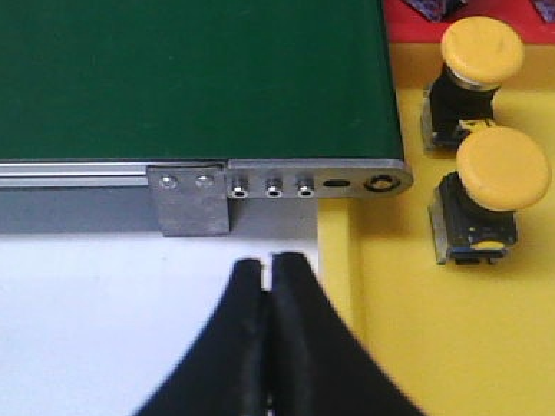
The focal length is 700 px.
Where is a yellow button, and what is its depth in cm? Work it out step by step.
Location: (504, 167)
Edge pixels: (484, 129), (522, 206)
Size in pixels = √((522 − 484)² + (206 − 129)²) = 86 px
Actual size ≈ 3.5 cm
Distance from the camera = focal length × actual size ÷ size in pixels = 700 × 3.5 ÷ 86 = 28.5 cm
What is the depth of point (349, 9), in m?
0.34
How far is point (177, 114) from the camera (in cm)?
30.9
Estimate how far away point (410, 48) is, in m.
0.39
